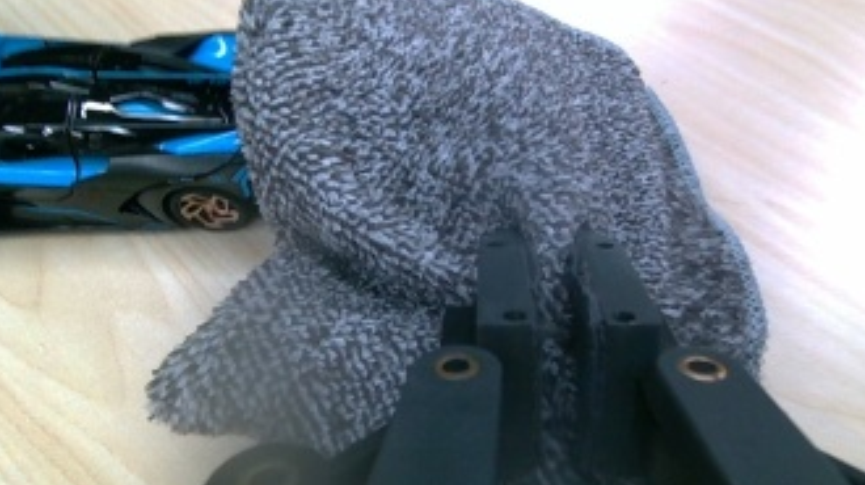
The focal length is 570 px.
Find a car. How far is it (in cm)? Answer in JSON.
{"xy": [90, 137], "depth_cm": 15.9}
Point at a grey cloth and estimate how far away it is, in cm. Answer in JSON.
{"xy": [449, 119], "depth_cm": 13.4}
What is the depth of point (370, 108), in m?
0.127
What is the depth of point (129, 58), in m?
0.171
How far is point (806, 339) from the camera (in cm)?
17.3
